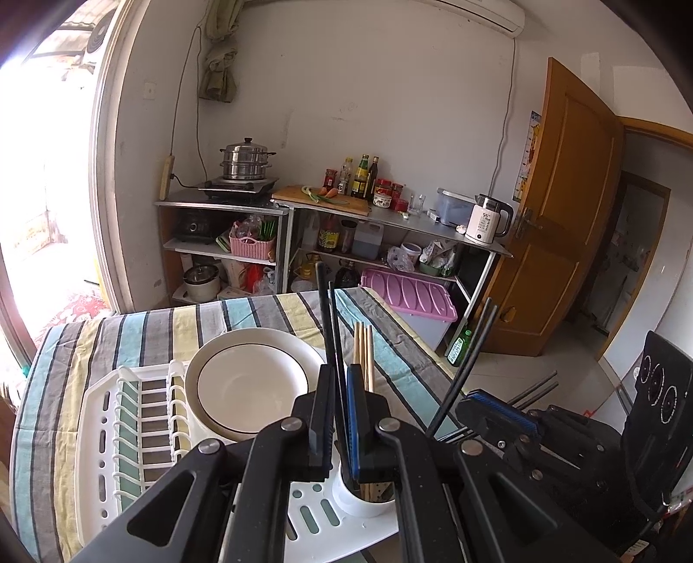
What distance is the white cup at (x=366, y=504) from the camera at?

0.18 metres

How far from the camera would you say the spot at pixel (x=380, y=100) is?

1.18 metres

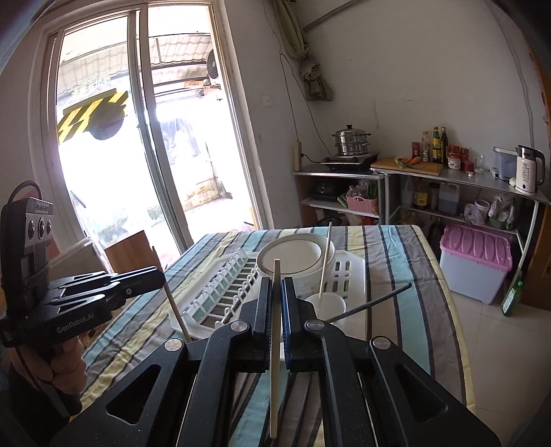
What distance is the spot at pixel (x=416, y=174) from the camera at?

0.93 metres

How far from the camera would you say the white cup at (x=326, y=306) is?

0.30 metres

